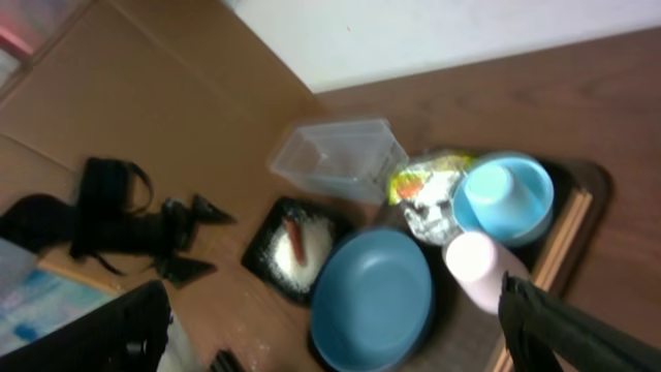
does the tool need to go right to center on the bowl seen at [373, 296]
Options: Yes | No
Yes
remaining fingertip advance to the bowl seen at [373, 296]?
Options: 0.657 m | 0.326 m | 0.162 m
0.326 m
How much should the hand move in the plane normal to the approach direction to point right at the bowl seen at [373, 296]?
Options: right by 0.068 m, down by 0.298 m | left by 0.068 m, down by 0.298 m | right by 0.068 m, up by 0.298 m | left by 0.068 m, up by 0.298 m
right by 0.068 m, down by 0.298 m
